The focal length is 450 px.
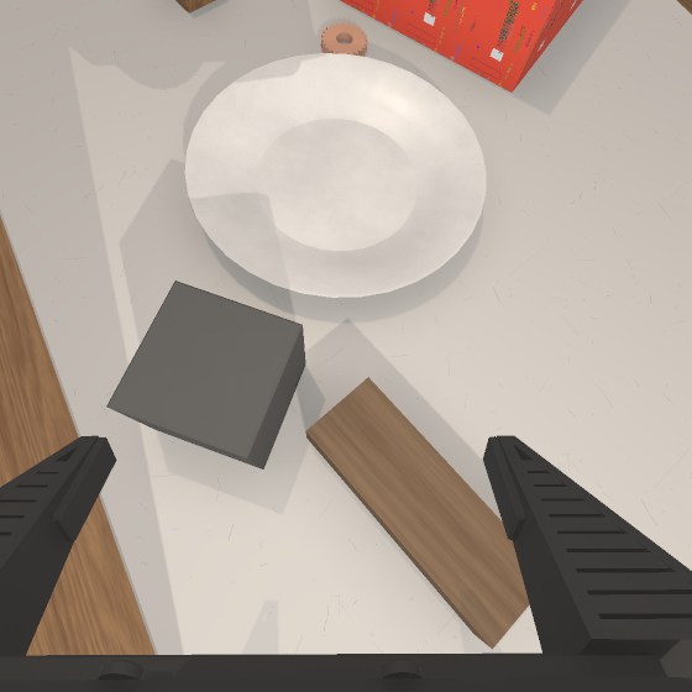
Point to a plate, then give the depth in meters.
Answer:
(335, 174), 0.314 meters

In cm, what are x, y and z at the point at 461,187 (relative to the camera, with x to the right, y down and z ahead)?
(7.8, -10.7, 30.1)

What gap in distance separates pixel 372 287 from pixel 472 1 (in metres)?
0.229

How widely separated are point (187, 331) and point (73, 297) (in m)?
0.121

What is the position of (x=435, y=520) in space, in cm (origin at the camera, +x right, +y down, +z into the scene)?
(4.4, 8.6, 22.1)

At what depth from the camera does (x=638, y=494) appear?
25.6 centimetres

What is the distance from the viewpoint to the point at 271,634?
0.730ft

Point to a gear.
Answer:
(344, 36)

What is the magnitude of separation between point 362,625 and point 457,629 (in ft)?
0.159

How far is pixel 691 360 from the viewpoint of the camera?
11.29 inches

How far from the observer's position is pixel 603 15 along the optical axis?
394 millimetres

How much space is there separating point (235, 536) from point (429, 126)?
295 millimetres

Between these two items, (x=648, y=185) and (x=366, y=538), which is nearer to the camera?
(x=366, y=538)

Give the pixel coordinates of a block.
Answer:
(425, 509)

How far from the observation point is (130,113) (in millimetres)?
326

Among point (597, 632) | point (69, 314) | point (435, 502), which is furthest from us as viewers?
point (69, 314)

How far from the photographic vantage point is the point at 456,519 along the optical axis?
8.74 inches

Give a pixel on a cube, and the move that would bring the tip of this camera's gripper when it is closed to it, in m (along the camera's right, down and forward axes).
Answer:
(214, 375), offset (-0.048, -0.010, 0.096)

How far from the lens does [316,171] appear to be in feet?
1.029

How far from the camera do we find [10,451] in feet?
3.182

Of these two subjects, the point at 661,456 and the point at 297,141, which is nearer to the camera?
the point at 661,456
